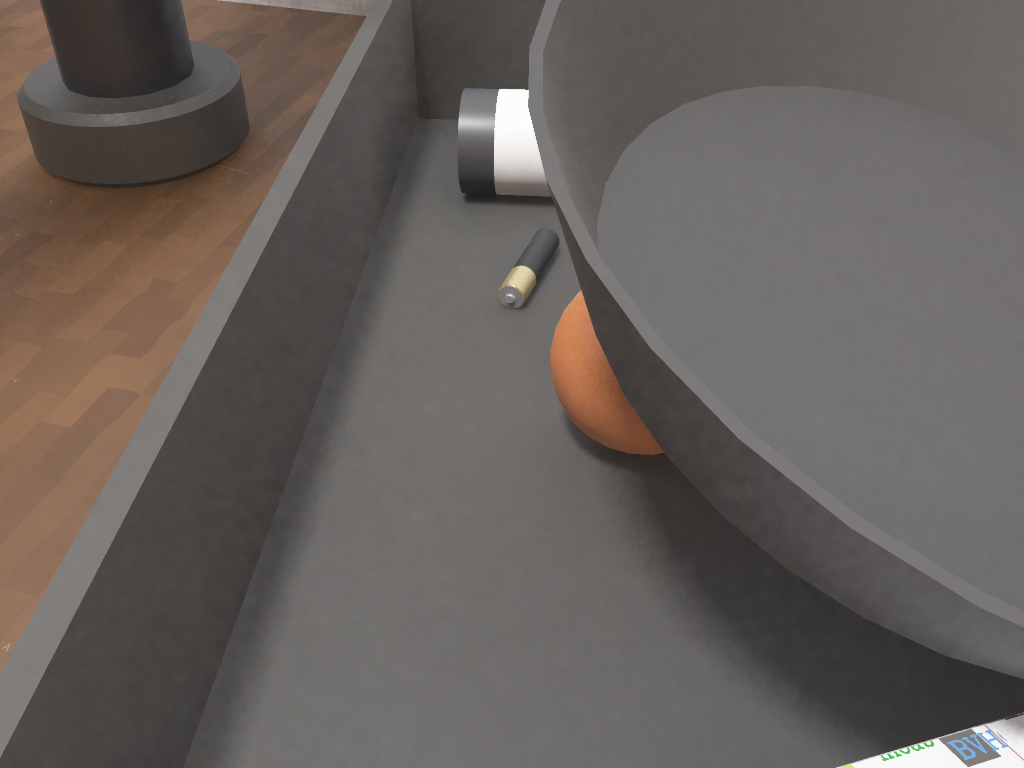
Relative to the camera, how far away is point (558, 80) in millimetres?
225

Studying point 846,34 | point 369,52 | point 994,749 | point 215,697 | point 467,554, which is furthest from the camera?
point 369,52

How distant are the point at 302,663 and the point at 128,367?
15.0 cm

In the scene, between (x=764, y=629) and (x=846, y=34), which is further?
(x=846, y=34)

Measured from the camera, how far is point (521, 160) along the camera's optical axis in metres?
0.423

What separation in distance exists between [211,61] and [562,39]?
12.18 inches

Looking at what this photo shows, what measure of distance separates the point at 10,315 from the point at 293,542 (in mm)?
171

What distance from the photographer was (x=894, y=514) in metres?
0.213

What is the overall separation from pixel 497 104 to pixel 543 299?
9.2 centimetres

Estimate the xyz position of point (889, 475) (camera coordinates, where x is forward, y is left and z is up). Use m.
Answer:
(0.219, -0.080, -0.019)

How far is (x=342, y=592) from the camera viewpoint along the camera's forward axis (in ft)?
0.910

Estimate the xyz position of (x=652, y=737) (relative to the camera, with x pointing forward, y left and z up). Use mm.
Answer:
(243, -33, -83)

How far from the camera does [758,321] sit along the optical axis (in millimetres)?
240

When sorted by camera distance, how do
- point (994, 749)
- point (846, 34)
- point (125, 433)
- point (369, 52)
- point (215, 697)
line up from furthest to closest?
point (369, 52)
point (125, 433)
point (846, 34)
point (215, 697)
point (994, 749)

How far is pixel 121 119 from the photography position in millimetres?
442

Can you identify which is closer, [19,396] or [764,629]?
[764,629]

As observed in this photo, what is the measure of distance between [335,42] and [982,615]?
535mm

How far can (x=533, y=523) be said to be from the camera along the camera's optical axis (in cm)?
29.7

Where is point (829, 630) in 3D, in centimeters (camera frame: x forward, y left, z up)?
(26.7, -8.2, -6.4)

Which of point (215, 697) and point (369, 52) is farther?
point (369, 52)

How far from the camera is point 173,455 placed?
0.730ft

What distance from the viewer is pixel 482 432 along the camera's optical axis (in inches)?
12.92

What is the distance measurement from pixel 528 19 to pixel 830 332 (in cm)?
29.0
